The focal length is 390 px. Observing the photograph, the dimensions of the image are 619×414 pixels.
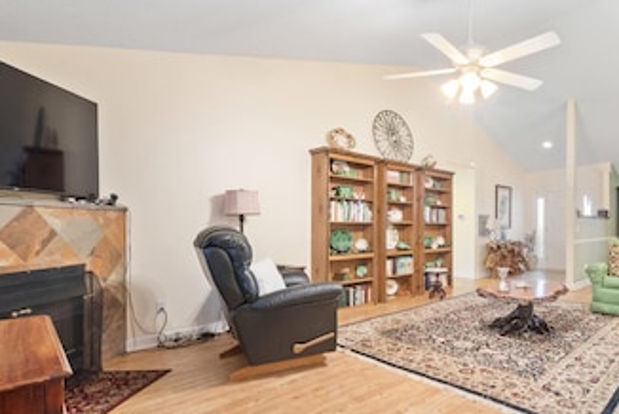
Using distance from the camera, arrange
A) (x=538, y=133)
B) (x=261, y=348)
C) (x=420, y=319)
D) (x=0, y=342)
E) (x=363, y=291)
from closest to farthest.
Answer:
1. (x=0, y=342)
2. (x=261, y=348)
3. (x=420, y=319)
4. (x=363, y=291)
5. (x=538, y=133)

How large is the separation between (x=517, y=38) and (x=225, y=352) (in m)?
4.12

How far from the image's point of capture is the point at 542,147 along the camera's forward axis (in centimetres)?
631

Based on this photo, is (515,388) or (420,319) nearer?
(515,388)

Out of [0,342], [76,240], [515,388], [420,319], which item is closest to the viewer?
[0,342]

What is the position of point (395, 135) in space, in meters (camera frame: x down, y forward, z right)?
(-0.97, 5.27, 1.30)

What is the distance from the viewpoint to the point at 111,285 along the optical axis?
135 inches

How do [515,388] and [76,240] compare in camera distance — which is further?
[76,240]

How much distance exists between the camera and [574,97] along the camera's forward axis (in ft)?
15.9

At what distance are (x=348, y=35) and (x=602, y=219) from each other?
5.72 m

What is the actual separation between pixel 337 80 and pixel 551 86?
118 inches

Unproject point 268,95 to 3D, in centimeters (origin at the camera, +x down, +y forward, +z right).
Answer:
(-113, 434, -29)

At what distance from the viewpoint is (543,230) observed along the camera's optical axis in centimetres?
706

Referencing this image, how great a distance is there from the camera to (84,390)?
9.33 ft

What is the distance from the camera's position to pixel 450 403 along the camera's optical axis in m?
2.05

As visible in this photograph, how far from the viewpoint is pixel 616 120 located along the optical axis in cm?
493

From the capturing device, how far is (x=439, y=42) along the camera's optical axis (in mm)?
2610

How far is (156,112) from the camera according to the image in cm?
384

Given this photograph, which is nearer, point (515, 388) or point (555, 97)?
point (515, 388)

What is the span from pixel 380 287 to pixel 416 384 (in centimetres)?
251

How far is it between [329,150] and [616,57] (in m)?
3.60

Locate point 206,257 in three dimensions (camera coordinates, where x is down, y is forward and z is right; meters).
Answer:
(0.33, 2.72, -0.57)

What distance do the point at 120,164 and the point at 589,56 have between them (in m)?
5.05
